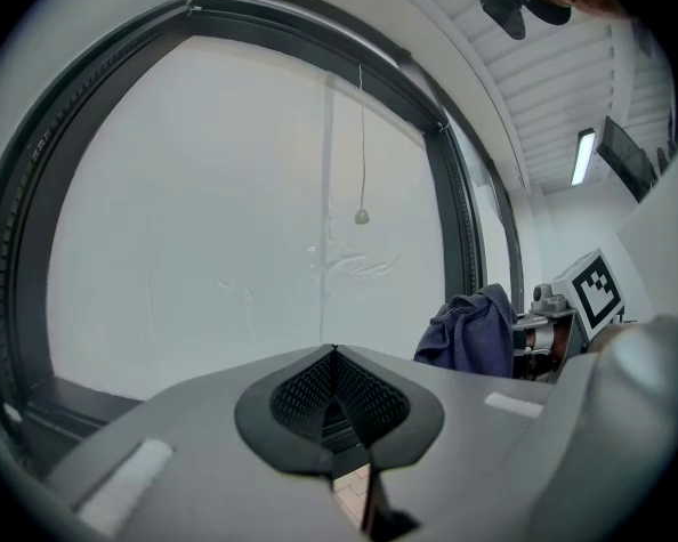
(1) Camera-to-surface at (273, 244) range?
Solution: Estimated at 217 mm.
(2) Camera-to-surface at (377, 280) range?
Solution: Estimated at 310 mm.
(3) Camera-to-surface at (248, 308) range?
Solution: Estimated at 194 mm.
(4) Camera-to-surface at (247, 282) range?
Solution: Estimated at 196 mm.
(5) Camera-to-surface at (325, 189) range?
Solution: Estimated at 268 mm.
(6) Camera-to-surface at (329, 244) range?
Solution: Estimated at 262 mm.
